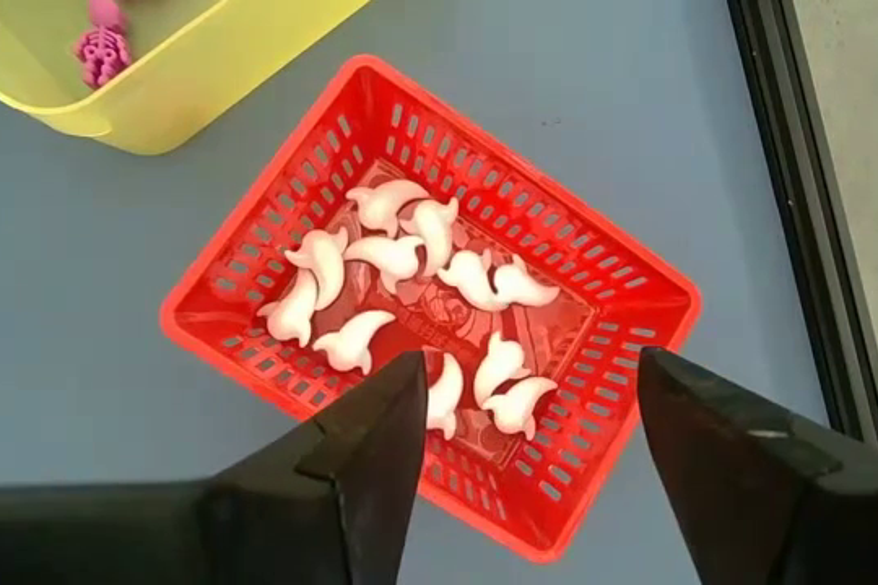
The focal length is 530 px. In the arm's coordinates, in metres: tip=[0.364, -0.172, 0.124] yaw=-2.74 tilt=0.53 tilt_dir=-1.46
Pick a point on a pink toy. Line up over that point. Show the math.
Pink toy: at (101, 51)
Spot straight below the gripper: (462, 376)
Gap right in the picture: about -0.144 m
Gap up in the picture: about 0.125 m
Picture right, in the arm's axes = (cos(yaw), sin(yaw)) = (cos(-2.74), sin(-2.74)) = (-0.920, -0.391)
Picture up, in the arm's axes = (-sin(yaw), cos(yaw)) = (0.391, -0.920)
Move = gap right * picture right + gap up * picture up = -0.144 * (-0.920, -0.391) + 0.125 * (0.391, -0.920) = (0.181, -0.059) m
Goal = tip + move = (0.364, -0.172) + (0.181, -0.059) = (0.545, -0.231) m
Distance to move = sqrt(0.181^2 + (-0.059)^2) = 0.190 m
Lined up before the move (within 0.02 m)? 0.190 >= 0.02, so no
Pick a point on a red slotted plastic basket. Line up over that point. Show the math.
Red slotted plastic basket: at (379, 132)
Spot straight below the gripper: (462, 376)
Gap right in the picture: about -0.036 m
Gap up in the picture: about 0.097 m
Picture right, in the arm's axes = (cos(yaw), sin(yaw)) = (cos(-2.74), sin(-2.74)) = (-0.920, -0.391)
Picture up, in the arm's axes = (-sin(yaw), cos(yaw)) = (0.391, -0.920)
Move = gap right * picture right + gap up * picture up = -0.036 * (-0.920, -0.391) + 0.097 * (0.391, -0.920) = (0.071, -0.075) m
Goal = tip + move = (0.364, -0.172) + (0.071, -0.075) = (0.435, -0.247) m
Distance to move = sqrt(0.071^2 + (-0.075)^2) = 0.103 m
Lined up before the move (within 0.02 m)? 0.103 >= 0.02, so no
